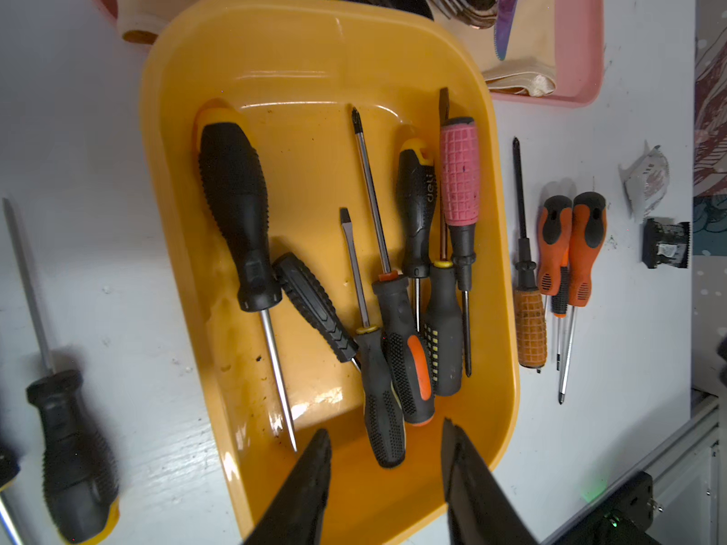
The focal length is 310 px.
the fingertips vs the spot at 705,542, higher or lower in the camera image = higher
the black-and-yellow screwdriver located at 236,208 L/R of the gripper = left
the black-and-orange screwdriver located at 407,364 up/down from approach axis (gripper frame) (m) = 0.051 down
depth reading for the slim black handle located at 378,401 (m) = 0.188
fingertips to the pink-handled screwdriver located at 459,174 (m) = 0.040 right; 0.055 up; 0.110 forward
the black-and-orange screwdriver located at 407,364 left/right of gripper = right
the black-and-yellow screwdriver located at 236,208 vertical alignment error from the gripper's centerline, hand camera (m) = 0.045 up
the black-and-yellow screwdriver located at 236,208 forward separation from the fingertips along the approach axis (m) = 0.083
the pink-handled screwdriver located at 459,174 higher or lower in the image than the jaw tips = higher
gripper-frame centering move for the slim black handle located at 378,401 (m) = 0.005 left; 0.066 down
